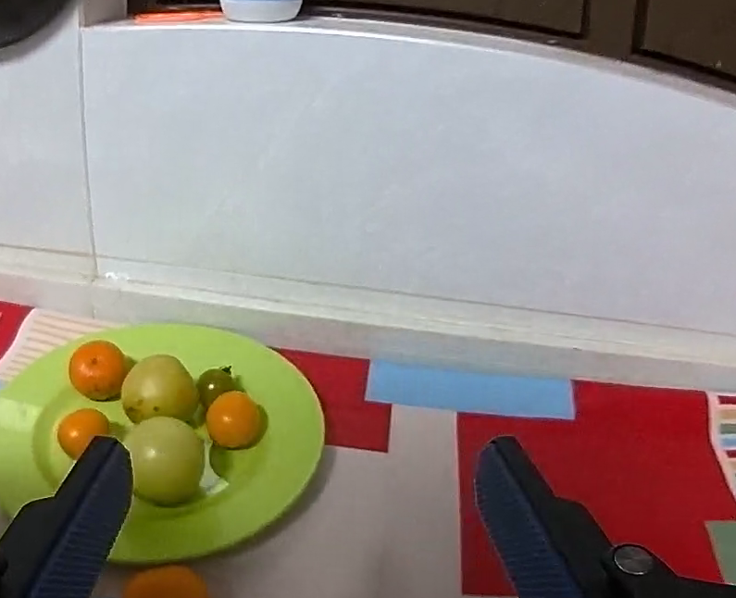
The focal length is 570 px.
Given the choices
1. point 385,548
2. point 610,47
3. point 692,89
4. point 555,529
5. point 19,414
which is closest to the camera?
point 555,529

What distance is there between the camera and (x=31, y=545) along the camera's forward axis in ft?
0.24

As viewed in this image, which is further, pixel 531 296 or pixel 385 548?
pixel 531 296

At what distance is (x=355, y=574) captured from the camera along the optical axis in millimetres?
276

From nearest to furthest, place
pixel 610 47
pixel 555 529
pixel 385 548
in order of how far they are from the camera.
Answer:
pixel 555 529
pixel 385 548
pixel 610 47

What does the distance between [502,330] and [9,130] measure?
16.58 inches

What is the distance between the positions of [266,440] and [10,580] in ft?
0.94

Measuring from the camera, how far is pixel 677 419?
39.4 centimetres

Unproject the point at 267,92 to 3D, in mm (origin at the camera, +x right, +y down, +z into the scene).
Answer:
(-65, -138, 358)

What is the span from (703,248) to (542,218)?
14.0cm

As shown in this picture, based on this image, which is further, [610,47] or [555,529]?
[610,47]

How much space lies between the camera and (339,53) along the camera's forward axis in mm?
344

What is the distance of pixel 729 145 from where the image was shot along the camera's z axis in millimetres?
348

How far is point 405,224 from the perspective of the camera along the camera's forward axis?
0.40 meters

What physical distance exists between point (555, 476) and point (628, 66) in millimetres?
296

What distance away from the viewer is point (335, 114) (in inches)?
14.33

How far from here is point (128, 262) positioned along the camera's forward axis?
0.43 metres

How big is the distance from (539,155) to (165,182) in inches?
10.53

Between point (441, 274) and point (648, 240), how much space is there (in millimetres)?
162

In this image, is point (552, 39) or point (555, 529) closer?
point (555, 529)

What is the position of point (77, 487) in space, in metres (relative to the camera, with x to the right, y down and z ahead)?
(-0.051, 0.034, 0.088)

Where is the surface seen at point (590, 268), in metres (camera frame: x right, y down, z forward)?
(0.167, -0.022, 0.405)

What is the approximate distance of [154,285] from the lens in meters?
0.43
